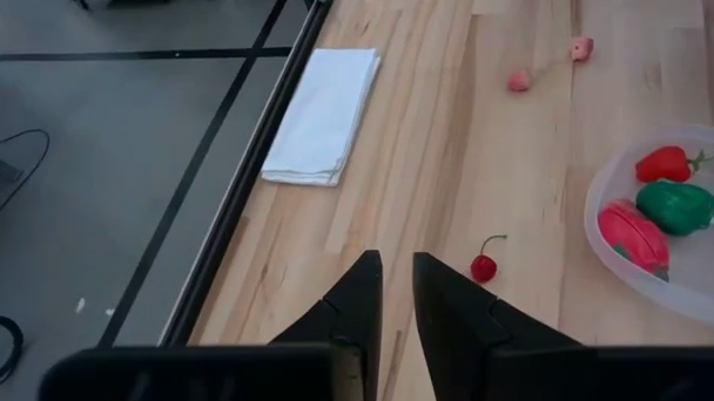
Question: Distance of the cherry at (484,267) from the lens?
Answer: 1.3 ft

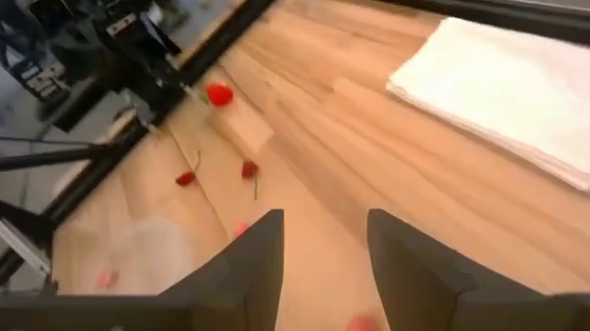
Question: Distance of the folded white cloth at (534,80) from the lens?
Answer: 1.0 ft

